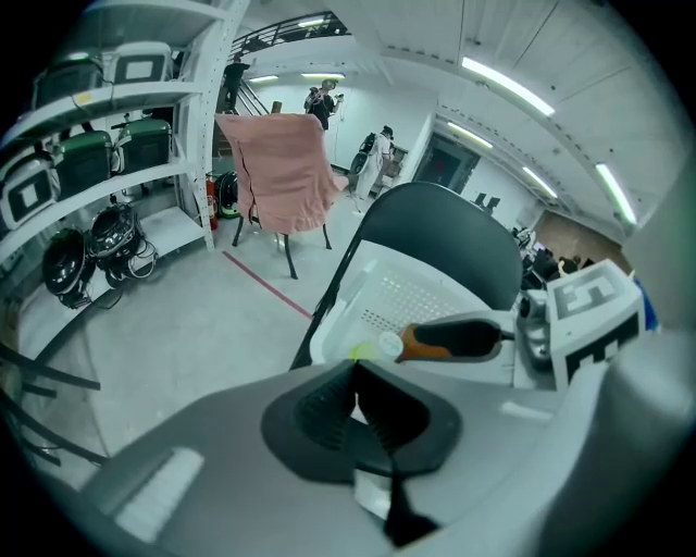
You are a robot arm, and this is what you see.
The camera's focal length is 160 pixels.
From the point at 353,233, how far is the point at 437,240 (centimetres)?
My estimate is 154.8 centimetres.

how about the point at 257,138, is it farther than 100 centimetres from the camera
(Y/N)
N

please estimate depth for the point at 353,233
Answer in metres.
Looks like 1.824 metres.

